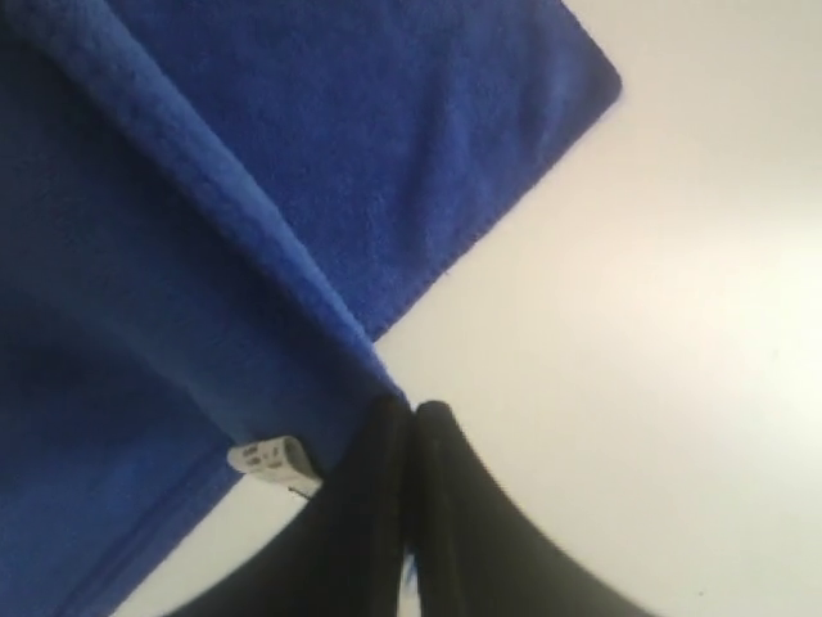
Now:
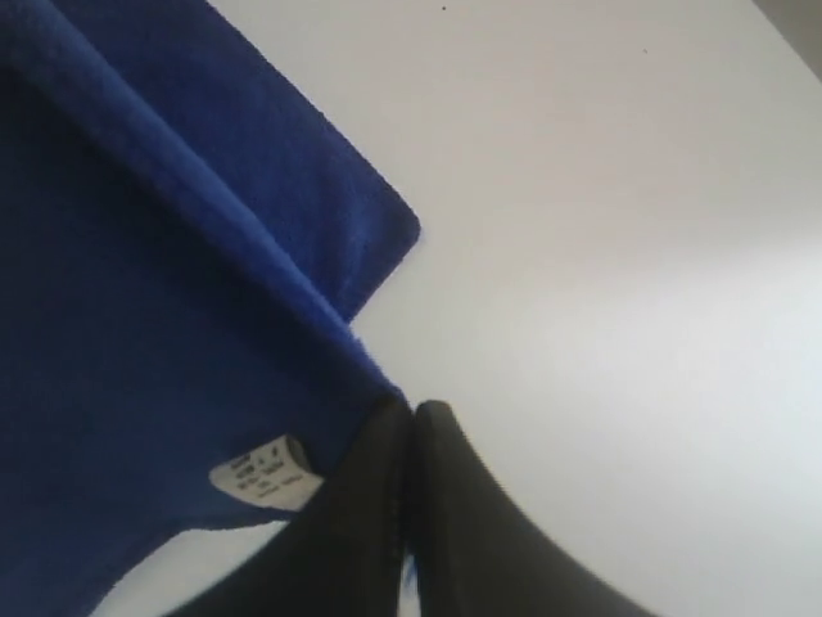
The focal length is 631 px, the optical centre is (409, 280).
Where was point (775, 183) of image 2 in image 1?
out of view
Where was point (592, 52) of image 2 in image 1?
out of view
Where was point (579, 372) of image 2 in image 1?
[758, 245]
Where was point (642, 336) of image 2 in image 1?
out of view
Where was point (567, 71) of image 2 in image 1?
out of view
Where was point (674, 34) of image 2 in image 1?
out of view
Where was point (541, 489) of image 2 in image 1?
[710, 352]
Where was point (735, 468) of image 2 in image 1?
out of view
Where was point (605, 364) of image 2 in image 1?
[784, 241]
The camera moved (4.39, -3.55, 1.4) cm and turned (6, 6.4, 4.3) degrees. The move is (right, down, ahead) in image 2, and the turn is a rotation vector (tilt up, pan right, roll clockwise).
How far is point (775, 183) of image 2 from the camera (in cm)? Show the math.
Match in image 1: out of view, so can't triangulate
Depth by eye ≈ 35.3 cm
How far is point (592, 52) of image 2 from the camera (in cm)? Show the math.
Match in image 1: out of view, so can't triangulate
Depth by eye ≈ 32.0 cm
